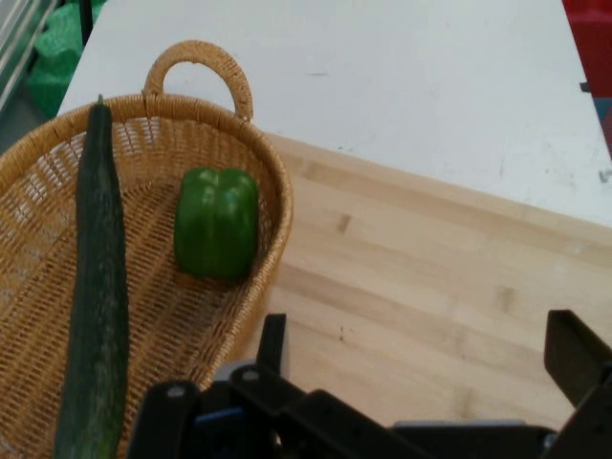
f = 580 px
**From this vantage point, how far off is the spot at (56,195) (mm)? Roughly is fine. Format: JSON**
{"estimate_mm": 535}

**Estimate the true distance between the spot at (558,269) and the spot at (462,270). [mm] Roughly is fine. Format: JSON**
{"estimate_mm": 79}

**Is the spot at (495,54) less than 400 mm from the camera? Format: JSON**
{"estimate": false}

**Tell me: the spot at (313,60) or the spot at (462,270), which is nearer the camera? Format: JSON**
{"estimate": "spot at (462,270)"}

